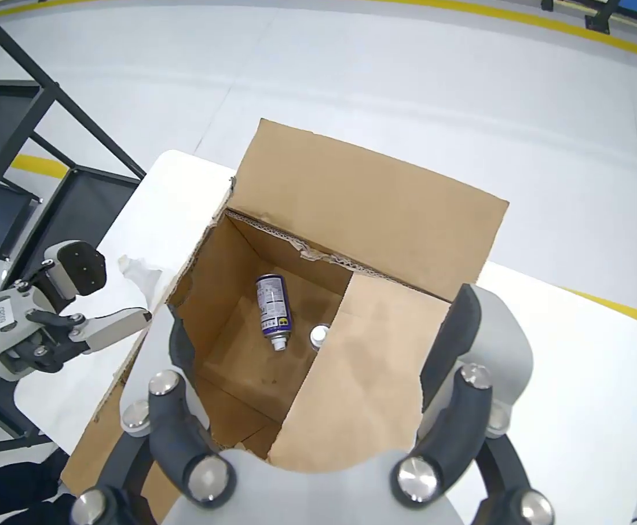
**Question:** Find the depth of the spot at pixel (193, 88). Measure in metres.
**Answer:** Looks like 1.560 m.

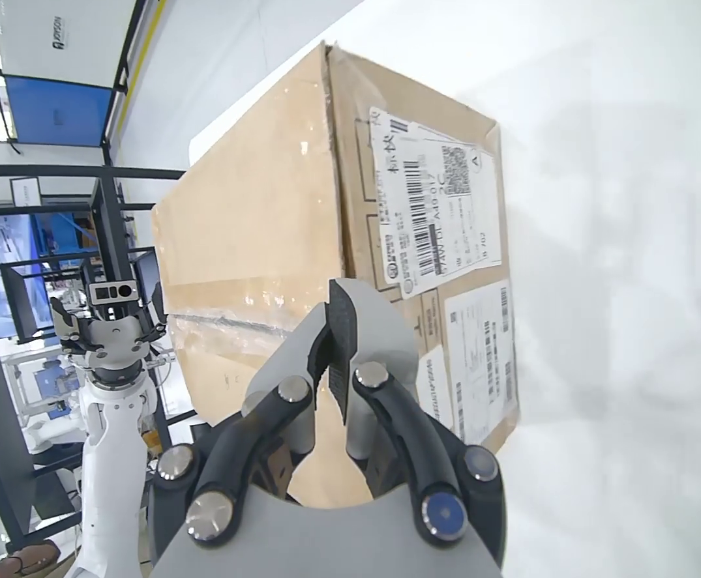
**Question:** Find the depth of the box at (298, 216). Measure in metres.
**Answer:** Looks like 0.153 m.

